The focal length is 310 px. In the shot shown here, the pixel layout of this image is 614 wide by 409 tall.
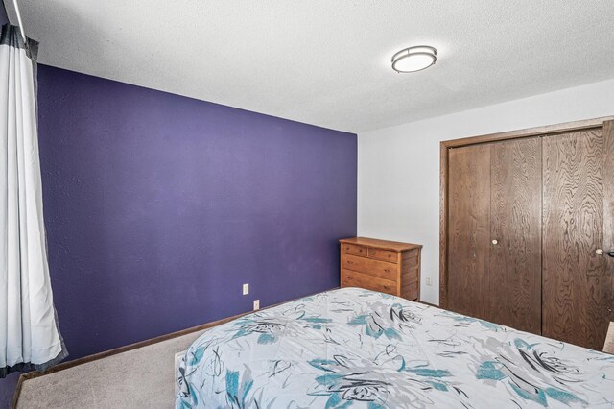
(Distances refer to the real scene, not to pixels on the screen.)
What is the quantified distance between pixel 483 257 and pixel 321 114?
228 centimetres

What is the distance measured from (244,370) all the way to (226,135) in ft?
7.79

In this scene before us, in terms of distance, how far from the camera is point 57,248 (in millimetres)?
2264

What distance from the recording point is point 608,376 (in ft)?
3.91

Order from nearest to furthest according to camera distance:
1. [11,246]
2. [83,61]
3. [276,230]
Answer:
[11,246] < [83,61] < [276,230]

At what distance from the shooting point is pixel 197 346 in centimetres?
157

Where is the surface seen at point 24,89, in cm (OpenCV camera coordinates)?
(-134, -54, 146)

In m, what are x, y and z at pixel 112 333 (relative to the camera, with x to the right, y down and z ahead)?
(-1.58, 1.05, 2.50)

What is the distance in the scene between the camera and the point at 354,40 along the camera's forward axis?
73.3 inches

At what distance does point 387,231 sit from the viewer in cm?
403

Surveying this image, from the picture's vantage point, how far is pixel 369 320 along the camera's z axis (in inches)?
69.2

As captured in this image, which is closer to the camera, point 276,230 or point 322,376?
point 322,376

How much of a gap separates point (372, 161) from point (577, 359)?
10.3ft

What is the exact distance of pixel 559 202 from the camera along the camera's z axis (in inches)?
106

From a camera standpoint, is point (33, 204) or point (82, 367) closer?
point (33, 204)

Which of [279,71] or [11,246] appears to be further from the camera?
[279,71]

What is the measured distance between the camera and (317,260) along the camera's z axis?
3.97m

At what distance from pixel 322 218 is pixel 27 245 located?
2.98 meters

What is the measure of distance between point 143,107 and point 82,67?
0.49 meters

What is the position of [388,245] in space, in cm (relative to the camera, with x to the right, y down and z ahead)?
(95, 48, 362)

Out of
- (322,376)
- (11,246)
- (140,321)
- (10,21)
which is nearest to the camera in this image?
(322,376)

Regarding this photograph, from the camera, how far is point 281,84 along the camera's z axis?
2.56m

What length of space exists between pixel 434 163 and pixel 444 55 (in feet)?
5.44
